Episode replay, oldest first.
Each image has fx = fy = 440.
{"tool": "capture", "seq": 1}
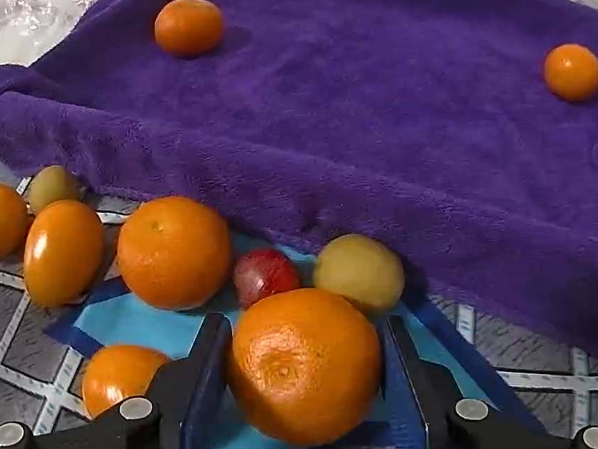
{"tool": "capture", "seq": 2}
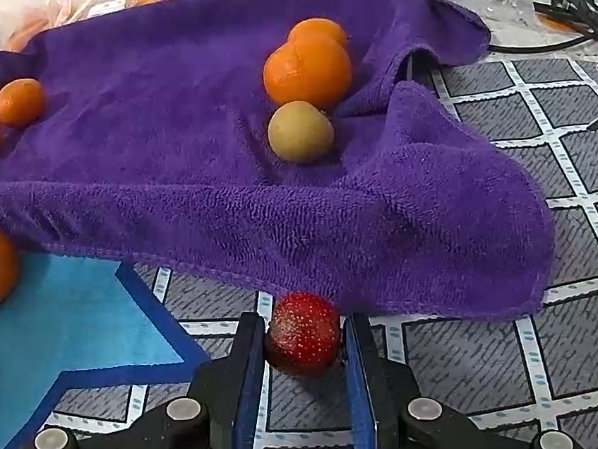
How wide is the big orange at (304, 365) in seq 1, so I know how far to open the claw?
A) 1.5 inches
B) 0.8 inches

A

